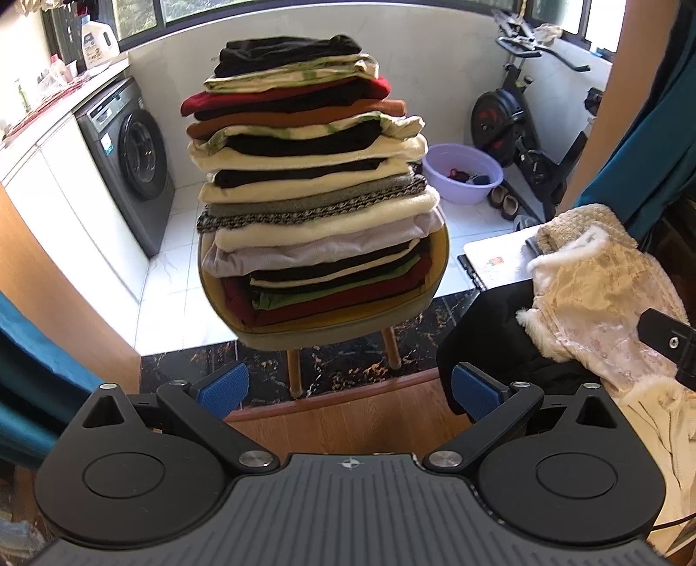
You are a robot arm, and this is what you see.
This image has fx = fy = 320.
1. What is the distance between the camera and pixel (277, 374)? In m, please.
1.023 m or so.
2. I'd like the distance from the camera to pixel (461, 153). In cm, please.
About 165.0 cm from the camera.
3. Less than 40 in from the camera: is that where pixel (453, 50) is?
No.
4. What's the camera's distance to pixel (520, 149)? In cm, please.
Maybe 114.7 cm.
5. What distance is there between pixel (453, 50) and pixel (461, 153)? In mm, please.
Around 634 mm, point to point.
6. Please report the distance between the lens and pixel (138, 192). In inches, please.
Roughly 46.7 in from the viewpoint.
